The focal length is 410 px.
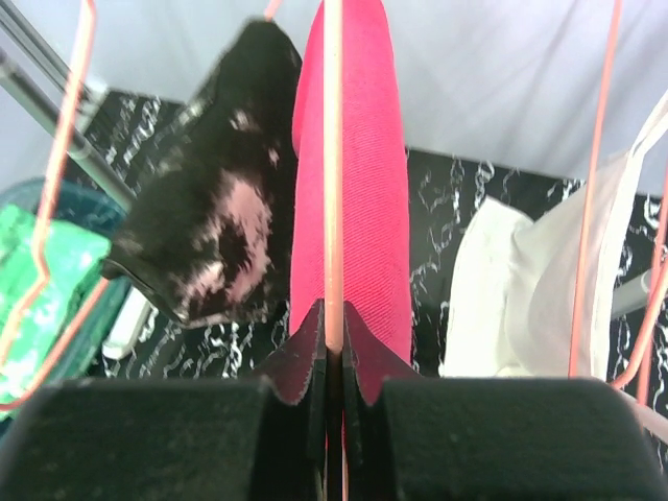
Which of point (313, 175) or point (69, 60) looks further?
point (69, 60)

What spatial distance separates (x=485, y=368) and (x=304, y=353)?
1.696ft

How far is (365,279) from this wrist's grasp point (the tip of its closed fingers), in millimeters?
24

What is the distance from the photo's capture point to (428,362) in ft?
1.84

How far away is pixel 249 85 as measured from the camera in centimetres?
32.9

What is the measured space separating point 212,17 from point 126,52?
0.22 metres

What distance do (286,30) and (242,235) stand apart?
1.129 ft

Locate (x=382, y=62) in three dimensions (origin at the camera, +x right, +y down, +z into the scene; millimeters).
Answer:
(20, -87, 184)

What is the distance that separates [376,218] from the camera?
17.5 centimetres

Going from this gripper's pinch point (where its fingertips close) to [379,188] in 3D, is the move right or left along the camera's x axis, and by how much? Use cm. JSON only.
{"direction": "right", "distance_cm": 2.0}

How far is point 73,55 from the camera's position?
72.5 cm

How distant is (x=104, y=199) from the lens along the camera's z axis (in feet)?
1.97

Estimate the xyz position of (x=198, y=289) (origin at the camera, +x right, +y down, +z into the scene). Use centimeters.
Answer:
(-9.9, 2.5, 28.9)

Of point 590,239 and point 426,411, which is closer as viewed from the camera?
point 426,411

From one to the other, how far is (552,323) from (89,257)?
59.2cm

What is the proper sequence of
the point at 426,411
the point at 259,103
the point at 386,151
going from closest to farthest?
the point at 426,411, the point at 386,151, the point at 259,103

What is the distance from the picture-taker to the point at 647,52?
1.439 feet

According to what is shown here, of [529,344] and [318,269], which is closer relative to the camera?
[318,269]

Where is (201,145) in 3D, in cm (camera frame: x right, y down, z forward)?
(-10.3, -8.2, 30.7)

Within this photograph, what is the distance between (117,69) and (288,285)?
0.58 meters

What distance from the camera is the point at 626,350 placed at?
551 mm

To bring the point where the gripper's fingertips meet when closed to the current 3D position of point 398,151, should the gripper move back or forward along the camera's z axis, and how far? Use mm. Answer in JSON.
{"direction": "forward", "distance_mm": 44}

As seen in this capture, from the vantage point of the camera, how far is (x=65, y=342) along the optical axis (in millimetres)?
516

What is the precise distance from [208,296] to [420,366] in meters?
0.35

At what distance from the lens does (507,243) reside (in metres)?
0.61

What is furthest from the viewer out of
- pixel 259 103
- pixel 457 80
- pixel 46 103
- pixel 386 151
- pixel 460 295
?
pixel 460 295

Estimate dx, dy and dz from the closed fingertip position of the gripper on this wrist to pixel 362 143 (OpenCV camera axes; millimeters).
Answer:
(12, -67, 26)
